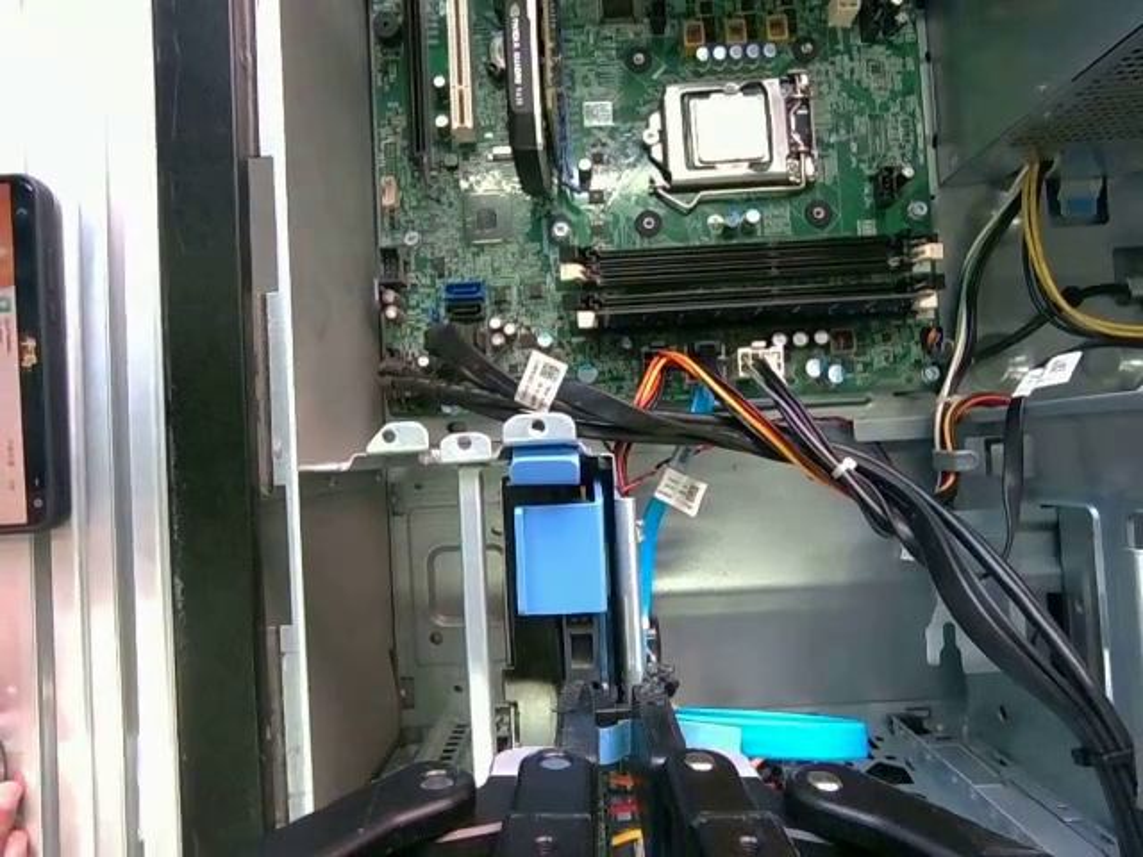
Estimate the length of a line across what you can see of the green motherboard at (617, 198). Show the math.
Real span: about 24.4 cm
Edge pixels: (379, 198), (929, 198)
Span in the image = 929 - 379 = 550 px
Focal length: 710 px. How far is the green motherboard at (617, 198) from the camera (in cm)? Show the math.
Depth = focal length * real span / span in the image = 710 * 24.4 / 550 = 31.5 cm
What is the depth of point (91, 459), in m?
0.333
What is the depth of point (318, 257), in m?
0.243
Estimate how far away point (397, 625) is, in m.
0.320
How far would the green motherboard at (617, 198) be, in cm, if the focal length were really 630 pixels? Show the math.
Depth = focal length * real span / span in the image = 630 * 24.4 / 550 = 27.9 cm
